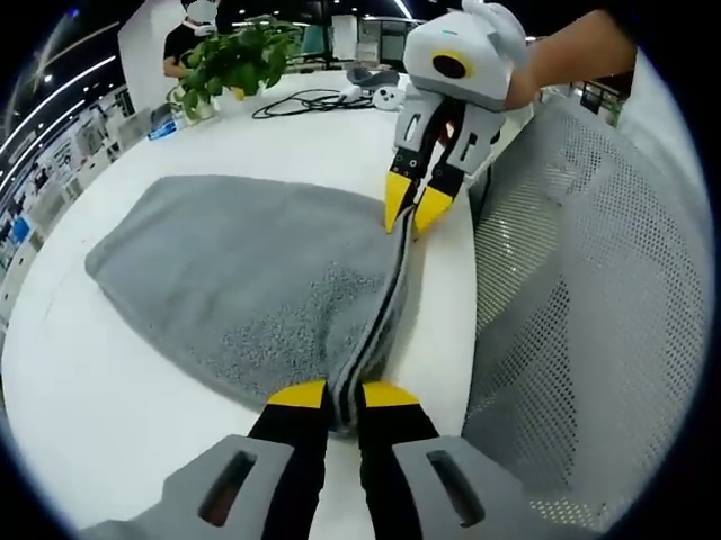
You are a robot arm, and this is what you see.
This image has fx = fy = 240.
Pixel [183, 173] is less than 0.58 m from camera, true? yes
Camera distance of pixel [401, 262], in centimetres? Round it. 16 cm
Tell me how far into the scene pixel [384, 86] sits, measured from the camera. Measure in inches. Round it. 20 in
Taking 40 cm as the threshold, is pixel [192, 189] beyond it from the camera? no
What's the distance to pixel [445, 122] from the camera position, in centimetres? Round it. 17 cm
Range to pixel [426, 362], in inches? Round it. 5 in
